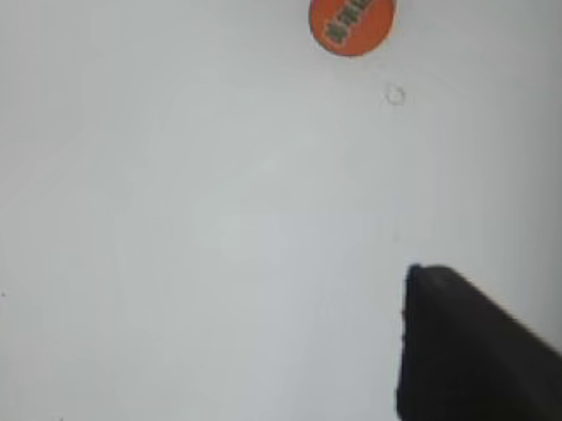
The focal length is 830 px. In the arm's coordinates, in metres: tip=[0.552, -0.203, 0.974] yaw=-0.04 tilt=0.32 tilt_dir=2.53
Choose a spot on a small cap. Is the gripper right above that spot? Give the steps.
Small cap: pixel (353, 9)
Where the gripper would land: (323, 105)
Gap right in the picture: about 0.009 m
Gap up in the picture: about 0.033 m
Picture right, in the arm's axes = (cos(yaw), sin(yaw)) = (cos(-0.04), sin(-0.04)) = (0.999, -0.040)
Picture up, in the arm's axes = (-sin(yaw), cos(yaw)) = (0.040, 0.999)
Move = gap right * picture right + gap up * picture up = 0.009 * (0.999, -0.040) + 0.033 * (0.040, 0.999) = (0.010, 0.033) m
New position = tip + move = (0.552, -0.203) + (0.010, 0.033) = (0.562, -0.170) m
Length of the move = sqrt(0.010^2 + 0.033^2) = 0.034 m
Lined up (within 0.02 m)? 0.034 >= 0.02, so no
